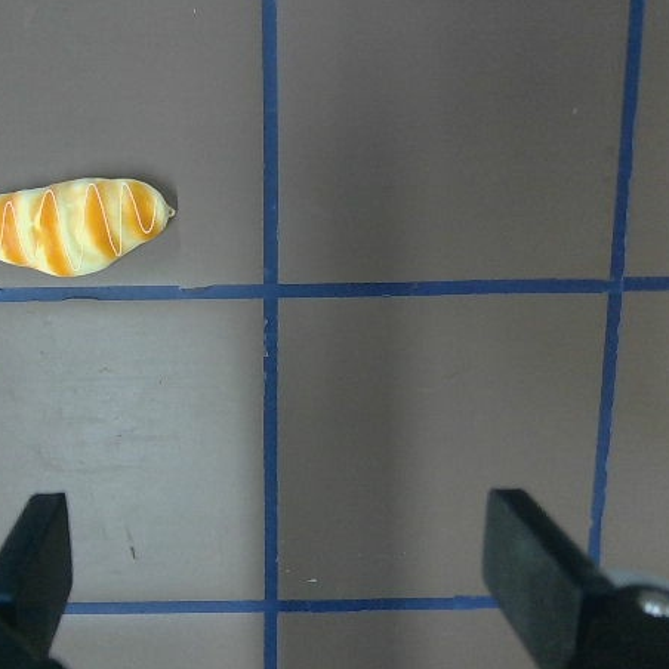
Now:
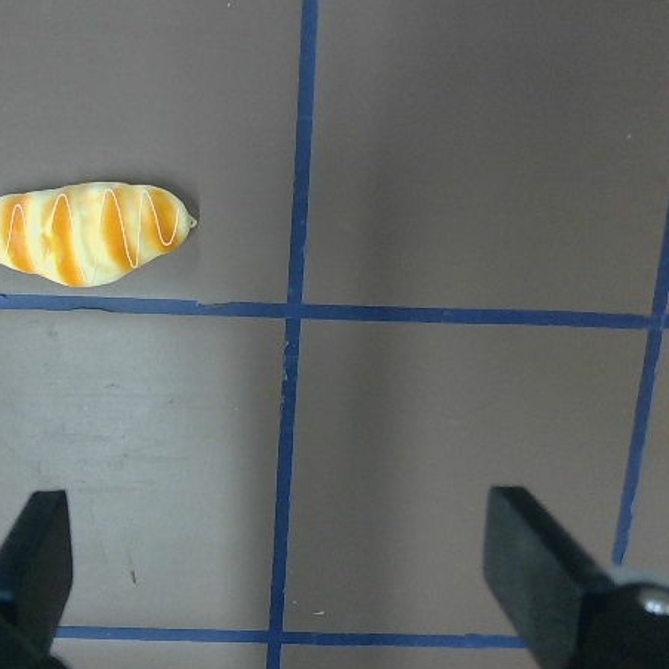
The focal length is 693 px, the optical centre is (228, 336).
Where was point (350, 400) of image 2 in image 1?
[328, 373]
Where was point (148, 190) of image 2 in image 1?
[127, 182]
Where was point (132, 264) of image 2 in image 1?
[116, 252]
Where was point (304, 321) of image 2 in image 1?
[281, 300]
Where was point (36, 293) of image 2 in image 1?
[29, 285]
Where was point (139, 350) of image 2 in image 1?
[128, 334]
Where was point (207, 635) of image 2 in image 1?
[206, 607]
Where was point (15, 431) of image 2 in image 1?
[16, 417]
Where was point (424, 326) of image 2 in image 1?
[394, 300]
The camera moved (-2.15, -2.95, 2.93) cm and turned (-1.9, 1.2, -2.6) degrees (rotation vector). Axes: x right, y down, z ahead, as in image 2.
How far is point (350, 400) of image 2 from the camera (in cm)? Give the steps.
Same point in image 1: (328, 373)
Lens distortion: small
Corrected for the turn = (328, 373) rotated by (1.9, -1.2, 2.6) degrees = (312, 354)
Parallax in y = 354 - 400 = -46 px
Pixels from centre = 354 - 336 = 18 px
Depth = (focal length * move down - pixels from centre * move ahead) / parallax = (693 * (-2.95) - 18 * 2.93) / (-46) = (-2044.35 - 52.74) / (-46) = -2097.09 / (-46) = 45.6 cm
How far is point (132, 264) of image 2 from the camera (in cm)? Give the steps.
Same point in image 1: (116, 252)
Lens distortion: small
Corrected for the turn = (116, 252) rotated by (1.9, -1.2, 2.6) degrees = (105, 223)
Parallax in y = 223 - 264 = -41 px
Pixels from centre = 223 - 336 = -113 px
Depth = (focal length * move down - pixels from centre * move ahead) / parallax = (693 * (-2.95) - (-113) * 2.93) / (-41) = (-2044.35 - (-331.09)) / (-41) = -1713.26 / (-41) = 41.8 cm
